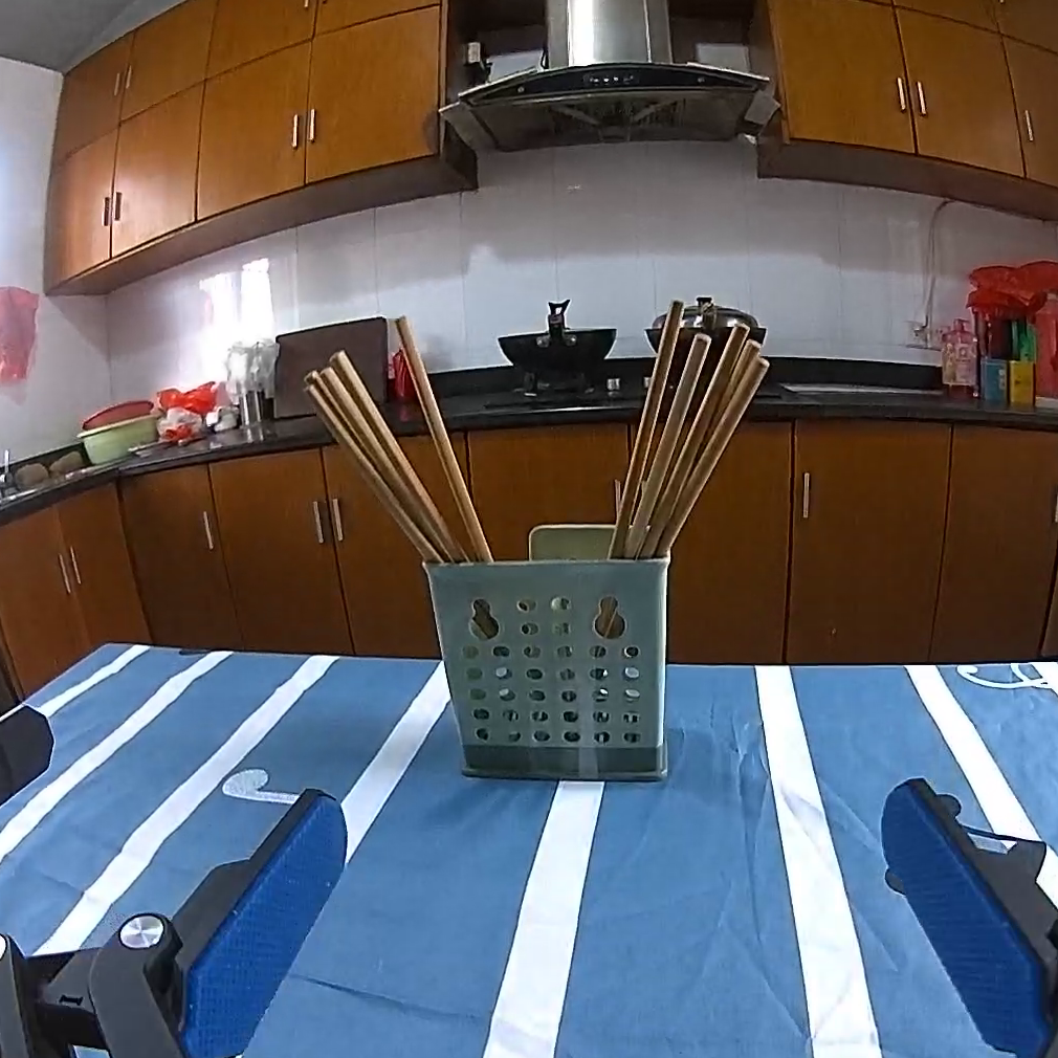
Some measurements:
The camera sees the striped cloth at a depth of 0.22 metres.
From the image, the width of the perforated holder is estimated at 0.13 metres.
